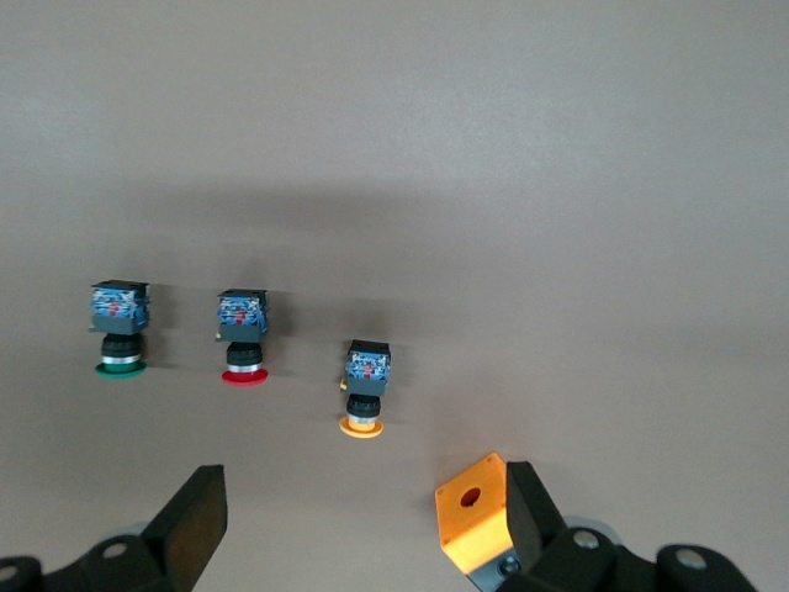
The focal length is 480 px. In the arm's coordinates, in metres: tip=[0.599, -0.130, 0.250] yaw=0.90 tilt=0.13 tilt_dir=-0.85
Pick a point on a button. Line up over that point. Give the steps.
Button: pixel (365, 391)
Spot straight below the gripper: (388, 295)
Gap right in the picture ≈ -0.020 m
Gap up in the picture ≈ -0.076 m
Picture right, in the arm's axes = (cos(yaw), sin(yaw)) = (cos(0.90), sin(0.90)) = (0.622, 0.783)
Picture up, in the arm's axes = (-sin(yaw), cos(yaw)) = (-0.783, 0.622)
Move = gap right × picture right + gap up × picture up = -0.020 × (0.622, 0.783) + (-0.076) × (-0.783, 0.622) = (0.047, -0.063) m
New position = tip + move = (0.599, -0.130) + (0.047, -0.063) = (0.646, -0.193) m
Length of the move = √(0.047² + (-0.063)²) = 0.079 m
Lined up already (within 0.02 m)? 0.079 ≥ 0.02, so no
